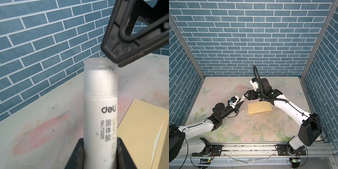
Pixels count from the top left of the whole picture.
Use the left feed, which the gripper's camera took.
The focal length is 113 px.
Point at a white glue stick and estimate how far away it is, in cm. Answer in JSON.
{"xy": [100, 106], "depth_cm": 7.3}
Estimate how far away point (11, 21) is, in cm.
39.7
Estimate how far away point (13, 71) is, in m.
0.44
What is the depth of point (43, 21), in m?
0.46
